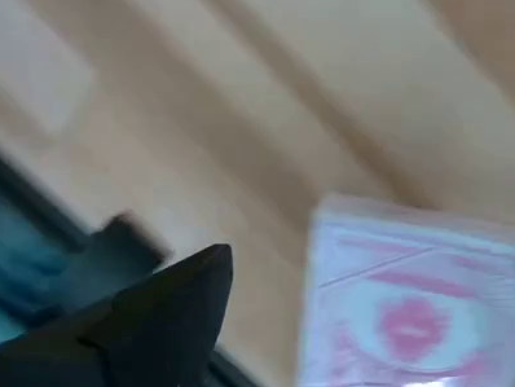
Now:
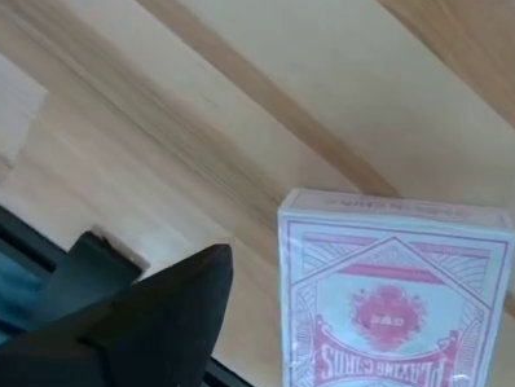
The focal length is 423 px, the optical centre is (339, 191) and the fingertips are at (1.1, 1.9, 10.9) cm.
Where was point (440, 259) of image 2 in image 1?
[473, 273]
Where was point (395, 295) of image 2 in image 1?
[422, 305]
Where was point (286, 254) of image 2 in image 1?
[317, 256]
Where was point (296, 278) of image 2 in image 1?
[324, 281]
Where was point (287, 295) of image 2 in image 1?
[313, 298]
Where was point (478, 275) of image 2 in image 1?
[506, 292]
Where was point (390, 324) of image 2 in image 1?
[413, 334]
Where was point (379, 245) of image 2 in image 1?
[412, 255]
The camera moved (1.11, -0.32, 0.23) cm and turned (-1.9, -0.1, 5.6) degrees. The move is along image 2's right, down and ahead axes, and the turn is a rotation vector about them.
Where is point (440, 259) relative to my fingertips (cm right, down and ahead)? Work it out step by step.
Same point in image 1: (473, 273)
Lens distortion: small
Corrected for the turn = (473, 273) rotated by (1.9, 0.1, -5.6) degrees = (480, 245)
Shift in x = 480 - 440 = 40 px
Pixels from centre = 480 - 339 = 141 px
Depth = (focal length · move right - pixels from centre · move ahead) / shift = (423 · 1.11 - 141 · 0.23) / 40 = (469.53 - 32.43) / 40 = 437.1 / 40 = 10.9 cm
Right of the camera = (x - centre x) · depth / focal length = (440 - 339) · 10.9 / 423 = 2.6 cm
Down from the camera = (y - centre y) · depth / focal length = (259 - 191) · 10.9 / 423 = 1.8 cm
From the fingertips = (right, down, depth) - fingertips = (2.6, 1.8, 10.9) - (1.1, 1.9, 10.9) = (1.5, -0.1, 0.0) cm
If I closed now, would that point be between the fingertips? yes
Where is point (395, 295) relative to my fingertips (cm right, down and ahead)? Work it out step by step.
Same point in image 1: (422, 305)
Lens distortion: small
Corrected for the turn = (422, 305) rotated by (1.9, 0.1, -5.6) degrees = (432, 282)
Shift in x = 432 - 395 = 37 px
Pixels from centre = 432 - 339 = 93 px
Depth = (focal length · move right - pixels from centre · move ahead) / shift = (423 · 1.11 - 93 · 0.23) / 37 = (469.53 - 21.39) / 37 = 448.14 / 37 = 12.1 cm
Right of the camera = (x - centre x) · depth / focal length = (395 - 339) · 12.1 / 423 = 1.6 cm
Down from the camera = (y - centre y) · depth / focal length = (295 - 191) · 12.1 / 423 = 3.0 cm
From the fingertips = (right, down, depth) - fingertips = (1.6, 3.0, 12.1) - (1.1, 1.9, 10.9) = (0.5, 1.1, 1.2) cm
If I closed now, would that point be between the fingertips? maybe
